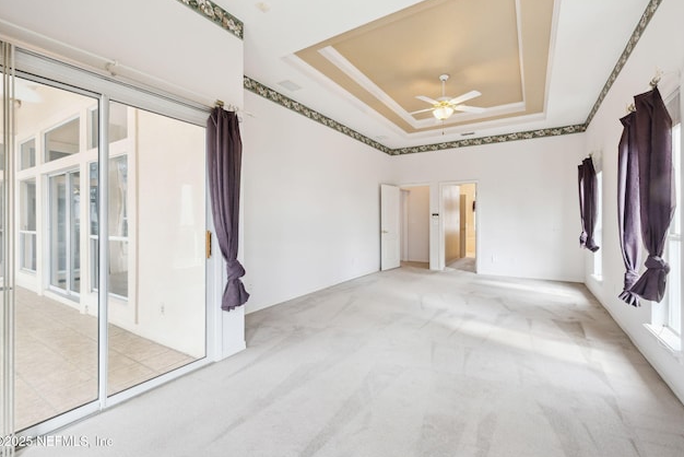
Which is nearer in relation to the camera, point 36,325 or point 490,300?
point 36,325

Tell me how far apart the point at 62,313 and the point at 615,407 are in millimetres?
4506

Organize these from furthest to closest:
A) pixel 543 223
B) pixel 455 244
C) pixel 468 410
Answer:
pixel 455 244, pixel 543 223, pixel 468 410

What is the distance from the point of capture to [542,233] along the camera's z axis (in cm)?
635

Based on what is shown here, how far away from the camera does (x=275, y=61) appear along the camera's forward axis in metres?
3.63

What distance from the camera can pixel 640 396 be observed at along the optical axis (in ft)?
7.06

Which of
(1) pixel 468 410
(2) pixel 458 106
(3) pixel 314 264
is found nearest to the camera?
(1) pixel 468 410

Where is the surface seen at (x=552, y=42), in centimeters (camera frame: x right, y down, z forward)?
(214, -189, 320)

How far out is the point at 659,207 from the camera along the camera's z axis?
6.94 feet

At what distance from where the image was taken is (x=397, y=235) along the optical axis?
312 inches

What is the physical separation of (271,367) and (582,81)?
16.4 ft

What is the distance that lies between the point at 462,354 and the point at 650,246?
160 cm

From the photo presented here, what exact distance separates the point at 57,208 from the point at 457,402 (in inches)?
144

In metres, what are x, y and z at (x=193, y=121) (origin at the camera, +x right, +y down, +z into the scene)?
(-1.21, -0.87, 2.57)

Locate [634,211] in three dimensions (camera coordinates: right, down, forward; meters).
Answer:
(2.38, -0.14, 2.56)

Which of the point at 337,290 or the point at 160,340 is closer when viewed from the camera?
the point at 160,340

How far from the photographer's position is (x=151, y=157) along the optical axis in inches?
117

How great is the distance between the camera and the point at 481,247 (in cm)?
696

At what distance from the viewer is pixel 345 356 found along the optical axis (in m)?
2.81

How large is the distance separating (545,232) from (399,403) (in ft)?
18.8

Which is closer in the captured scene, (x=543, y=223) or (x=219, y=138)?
(x=219, y=138)

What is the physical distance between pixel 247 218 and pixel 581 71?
176 inches

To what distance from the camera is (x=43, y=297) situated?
2724mm
